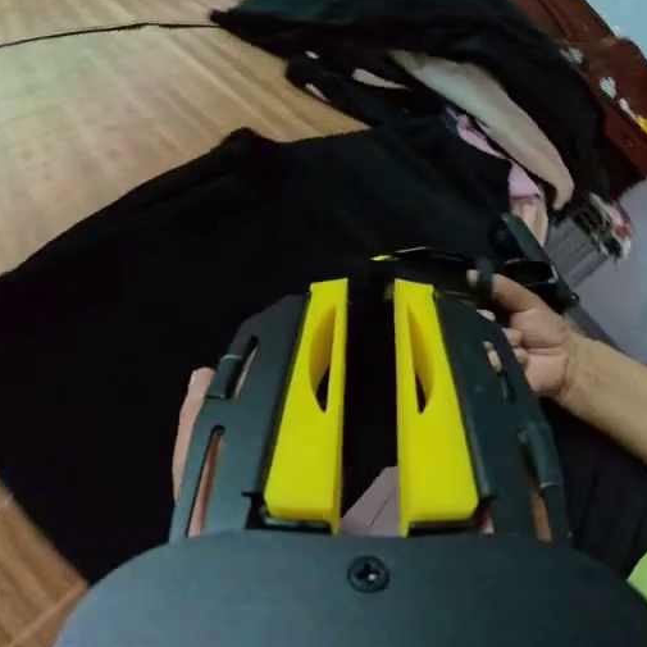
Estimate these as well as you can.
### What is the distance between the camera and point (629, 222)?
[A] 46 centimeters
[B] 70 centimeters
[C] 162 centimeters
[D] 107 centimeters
D

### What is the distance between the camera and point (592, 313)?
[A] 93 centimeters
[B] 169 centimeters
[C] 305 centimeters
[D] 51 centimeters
B

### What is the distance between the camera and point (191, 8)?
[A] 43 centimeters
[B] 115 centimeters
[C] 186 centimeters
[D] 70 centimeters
D

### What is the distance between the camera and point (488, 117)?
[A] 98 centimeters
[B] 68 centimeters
B

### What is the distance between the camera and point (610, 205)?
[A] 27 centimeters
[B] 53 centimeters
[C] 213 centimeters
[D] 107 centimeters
D

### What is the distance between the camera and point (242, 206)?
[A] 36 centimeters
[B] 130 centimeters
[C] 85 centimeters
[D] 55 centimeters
A

